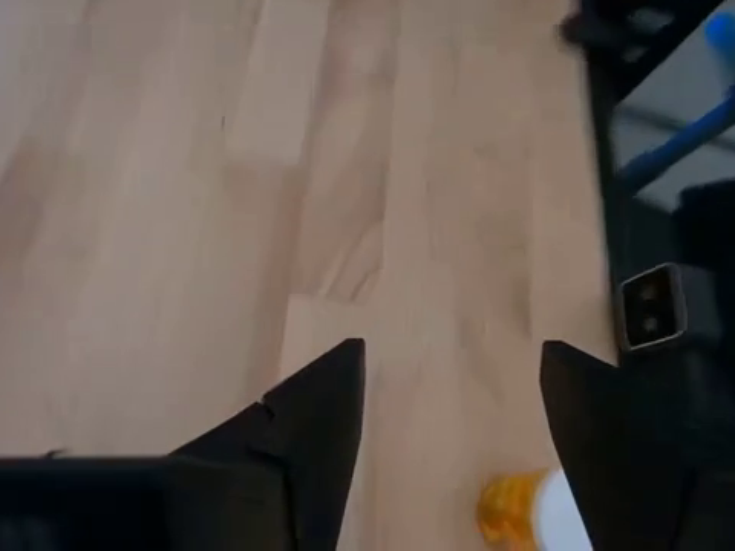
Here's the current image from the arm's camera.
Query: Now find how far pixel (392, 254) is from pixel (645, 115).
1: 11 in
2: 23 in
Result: 1
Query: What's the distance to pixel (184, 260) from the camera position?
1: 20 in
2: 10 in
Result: 2
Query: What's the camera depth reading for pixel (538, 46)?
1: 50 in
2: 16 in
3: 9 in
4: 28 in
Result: 2
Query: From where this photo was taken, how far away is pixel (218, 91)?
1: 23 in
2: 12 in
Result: 2
